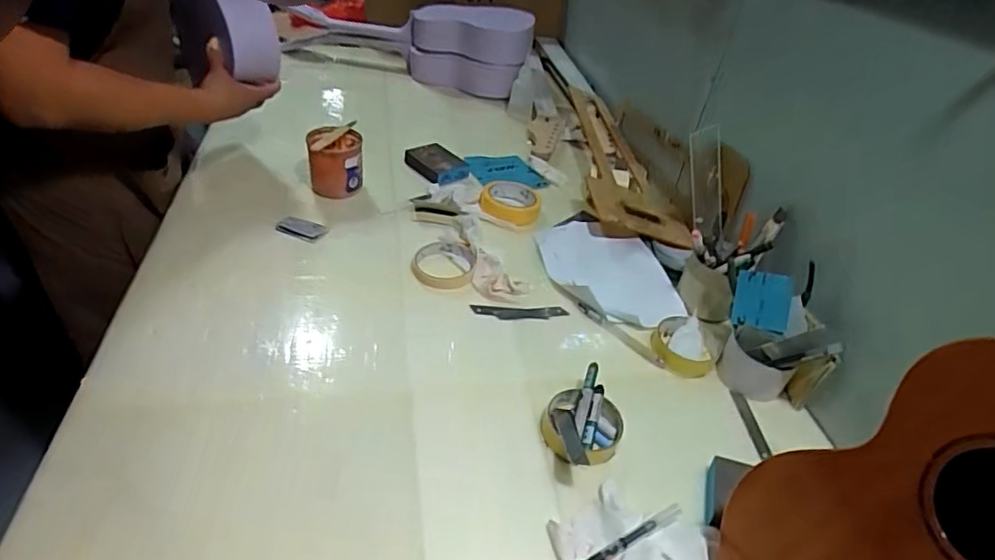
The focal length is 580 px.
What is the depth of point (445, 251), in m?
0.78
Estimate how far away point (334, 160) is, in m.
0.87
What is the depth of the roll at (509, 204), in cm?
94.0
